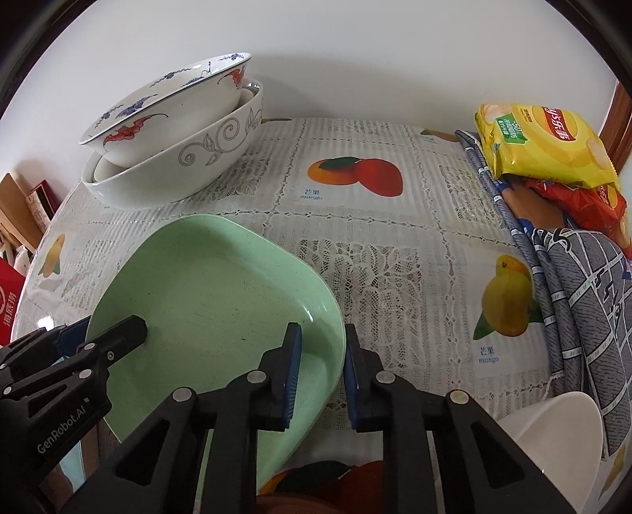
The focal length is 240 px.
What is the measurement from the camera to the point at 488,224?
0.174 meters

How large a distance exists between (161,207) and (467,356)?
0.272 metres

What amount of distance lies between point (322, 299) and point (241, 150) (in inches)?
5.54

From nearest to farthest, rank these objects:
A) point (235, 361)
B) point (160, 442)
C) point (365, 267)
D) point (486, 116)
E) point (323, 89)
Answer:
point (160, 442)
point (235, 361)
point (365, 267)
point (486, 116)
point (323, 89)

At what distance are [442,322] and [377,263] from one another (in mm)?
56

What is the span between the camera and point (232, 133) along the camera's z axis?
0.486 feet

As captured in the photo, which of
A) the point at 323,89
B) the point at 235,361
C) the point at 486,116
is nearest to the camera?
the point at 235,361

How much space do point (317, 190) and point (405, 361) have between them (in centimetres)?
14.1

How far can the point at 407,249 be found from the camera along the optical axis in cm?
15.9

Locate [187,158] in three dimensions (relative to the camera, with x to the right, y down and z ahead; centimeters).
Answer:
(-8.9, -7.4, 13.3)

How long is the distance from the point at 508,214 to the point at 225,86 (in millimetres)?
262

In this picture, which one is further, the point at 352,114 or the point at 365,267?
the point at 352,114

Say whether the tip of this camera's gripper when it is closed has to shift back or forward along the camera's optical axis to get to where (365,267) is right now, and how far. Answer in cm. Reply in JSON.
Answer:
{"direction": "forward", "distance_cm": 2.3}

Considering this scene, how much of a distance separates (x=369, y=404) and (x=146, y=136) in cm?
19.9

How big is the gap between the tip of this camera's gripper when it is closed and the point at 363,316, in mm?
26

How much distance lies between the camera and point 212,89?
0.124 m

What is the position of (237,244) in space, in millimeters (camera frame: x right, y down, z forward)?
(-50, -15, 138)

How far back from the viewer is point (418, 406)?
62 mm

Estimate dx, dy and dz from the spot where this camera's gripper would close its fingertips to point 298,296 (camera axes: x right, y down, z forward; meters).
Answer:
(-0.014, -0.022, 0.004)

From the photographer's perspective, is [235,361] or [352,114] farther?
[352,114]

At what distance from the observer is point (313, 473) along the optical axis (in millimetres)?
93

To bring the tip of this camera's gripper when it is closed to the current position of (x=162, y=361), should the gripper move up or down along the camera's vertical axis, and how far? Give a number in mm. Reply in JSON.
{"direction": "down", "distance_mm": 20}

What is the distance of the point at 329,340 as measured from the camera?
4.46 inches

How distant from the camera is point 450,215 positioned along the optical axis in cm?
17.8

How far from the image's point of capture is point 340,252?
0.158m

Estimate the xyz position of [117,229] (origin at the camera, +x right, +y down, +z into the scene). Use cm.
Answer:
(-20.3, -4.0, 17.8)

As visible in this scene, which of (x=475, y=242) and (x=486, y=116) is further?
(x=486, y=116)
